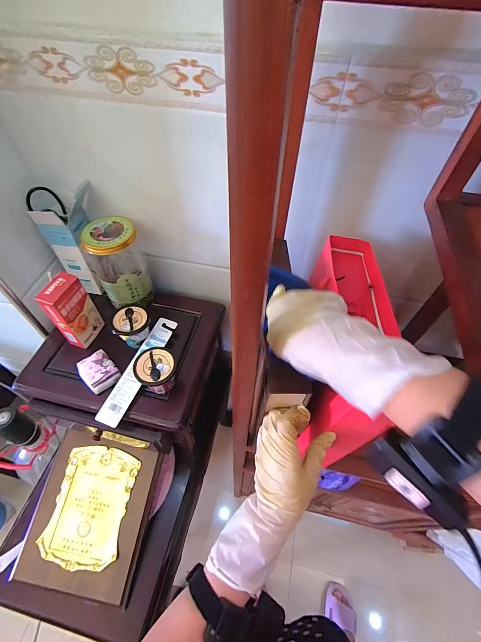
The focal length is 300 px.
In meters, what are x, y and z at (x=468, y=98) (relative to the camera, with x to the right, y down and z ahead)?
(0.269, -0.263, 0.353)

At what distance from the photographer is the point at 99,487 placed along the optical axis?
63.4 cm

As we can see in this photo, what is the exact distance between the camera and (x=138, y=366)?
515mm

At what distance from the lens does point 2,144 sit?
0.510m

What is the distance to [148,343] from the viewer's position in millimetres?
597

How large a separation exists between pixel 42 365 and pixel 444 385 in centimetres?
67.4

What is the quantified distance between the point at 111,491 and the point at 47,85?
2.410 feet

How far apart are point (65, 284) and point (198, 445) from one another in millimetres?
471

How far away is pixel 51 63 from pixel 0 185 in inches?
8.90

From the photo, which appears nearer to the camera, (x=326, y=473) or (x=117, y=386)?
(x=117, y=386)

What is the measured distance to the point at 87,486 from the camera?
2.075 feet

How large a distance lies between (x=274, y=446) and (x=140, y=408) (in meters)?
0.303

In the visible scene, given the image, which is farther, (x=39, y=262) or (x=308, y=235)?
(x=39, y=262)

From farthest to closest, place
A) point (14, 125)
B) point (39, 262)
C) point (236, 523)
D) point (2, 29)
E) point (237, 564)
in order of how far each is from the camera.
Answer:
1. point (39, 262)
2. point (14, 125)
3. point (2, 29)
4. point (236, 523)
5. point (237, 564)

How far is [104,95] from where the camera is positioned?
0.434 meters

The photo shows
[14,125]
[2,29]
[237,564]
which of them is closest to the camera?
[237,564]

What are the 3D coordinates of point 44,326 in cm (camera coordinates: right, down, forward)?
(-43.1, 1.2, 65.5)

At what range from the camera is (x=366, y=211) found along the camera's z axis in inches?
19.11

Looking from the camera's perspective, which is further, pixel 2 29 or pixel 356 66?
pixel 2 29

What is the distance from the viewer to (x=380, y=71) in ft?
1.149

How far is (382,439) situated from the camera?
0.224 m

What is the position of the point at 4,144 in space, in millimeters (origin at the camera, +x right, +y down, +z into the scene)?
(-407, -304, 514)

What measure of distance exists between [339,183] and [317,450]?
386 mm
